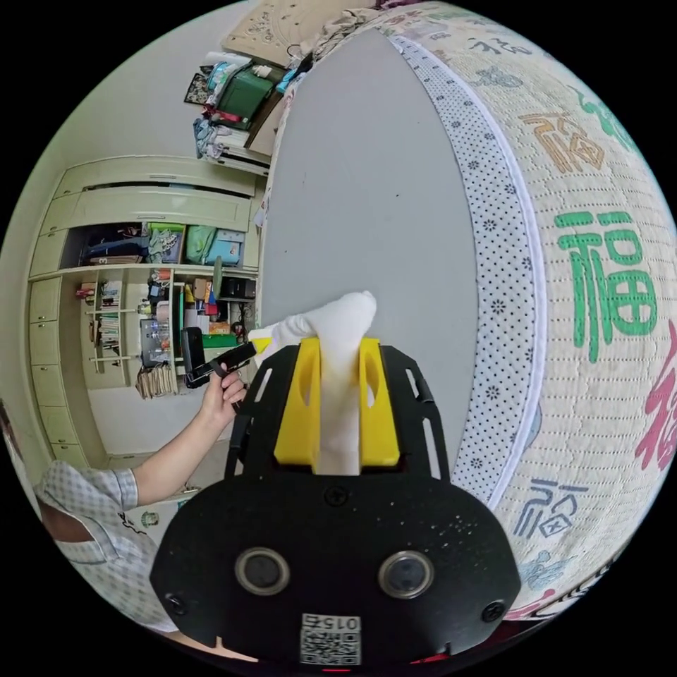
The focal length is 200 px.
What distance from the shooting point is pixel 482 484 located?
0.415 ft

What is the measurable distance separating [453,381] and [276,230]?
1.492ft

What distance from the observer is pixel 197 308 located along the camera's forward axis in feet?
6.210

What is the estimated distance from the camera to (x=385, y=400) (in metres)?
0.080

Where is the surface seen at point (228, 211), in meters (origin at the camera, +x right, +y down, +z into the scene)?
(-1.220, -1.435, 1.659)

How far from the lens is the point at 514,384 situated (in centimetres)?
11.4

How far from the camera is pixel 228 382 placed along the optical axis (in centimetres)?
31.7

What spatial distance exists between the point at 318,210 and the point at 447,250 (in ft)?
0.745

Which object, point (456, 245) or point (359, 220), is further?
point (359, 220)

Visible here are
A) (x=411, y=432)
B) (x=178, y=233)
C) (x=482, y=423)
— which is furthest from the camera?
(x=178, y=233)

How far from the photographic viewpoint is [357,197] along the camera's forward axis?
214 millimetres

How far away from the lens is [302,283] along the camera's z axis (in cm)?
32.0

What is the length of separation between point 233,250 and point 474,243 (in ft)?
7.908

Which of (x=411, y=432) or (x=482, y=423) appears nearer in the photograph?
(x=411, y=432)

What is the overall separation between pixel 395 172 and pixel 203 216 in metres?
2.277

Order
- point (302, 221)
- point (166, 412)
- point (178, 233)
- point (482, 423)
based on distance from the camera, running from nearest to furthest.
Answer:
point (482, 423), point (302, 221), point (178, 233), point (166, 412)

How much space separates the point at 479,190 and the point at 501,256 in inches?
2.51

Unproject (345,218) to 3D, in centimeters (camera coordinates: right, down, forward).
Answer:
(0.5, -16.8, 23.3)

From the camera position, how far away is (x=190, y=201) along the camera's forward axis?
4.482 feet

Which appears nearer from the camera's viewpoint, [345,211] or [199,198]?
[345,211]

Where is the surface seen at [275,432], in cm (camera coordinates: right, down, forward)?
(-2.4, 3.1, 6.7)

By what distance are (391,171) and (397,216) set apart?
6.5 centimetres

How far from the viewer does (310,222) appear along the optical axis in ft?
0.967
